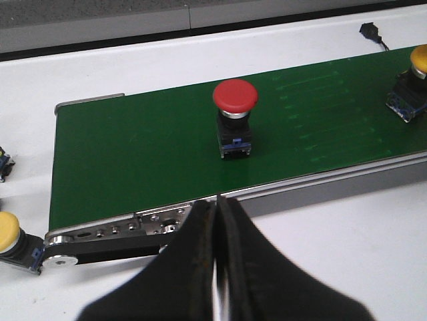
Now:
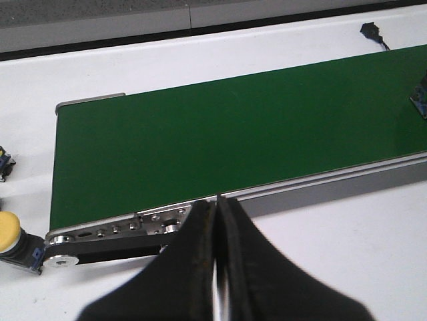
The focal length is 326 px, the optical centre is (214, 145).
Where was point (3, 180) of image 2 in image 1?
[3, 180]
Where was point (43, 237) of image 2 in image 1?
[43, 237]
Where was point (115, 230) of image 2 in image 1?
[114, 230]
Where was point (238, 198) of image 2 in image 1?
[238, 198]
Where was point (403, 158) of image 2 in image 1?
[402, 158]
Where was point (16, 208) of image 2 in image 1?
[15, 208]
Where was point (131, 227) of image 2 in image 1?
[131, 227]
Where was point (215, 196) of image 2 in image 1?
[215, 196]
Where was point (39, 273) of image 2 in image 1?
[39, 273]
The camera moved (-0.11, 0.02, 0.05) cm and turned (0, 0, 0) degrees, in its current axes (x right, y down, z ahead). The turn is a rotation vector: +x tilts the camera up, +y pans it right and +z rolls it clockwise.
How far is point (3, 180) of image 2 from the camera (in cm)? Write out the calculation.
In image 1: (3, 180)
Lens distortion: small
Without the rotation = (3, 180) rotated by (0, 0, 0) degrees = (3, 180)
Disparity in x = 3 - 3 = 0 px, too small to triangulate
Estimated depth ≈ 39.4 cm
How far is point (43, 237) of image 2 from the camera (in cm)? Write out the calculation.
In image 1: (43, 237)
Lens distortion: small
Without the rotation = (43, 237) rotated by (0, 0, 0) degrees = (43, 237)
Disparity in x = 43 - 43 = 0 px, too small to triangulate
Estimated depth ≈ 35.7 cm
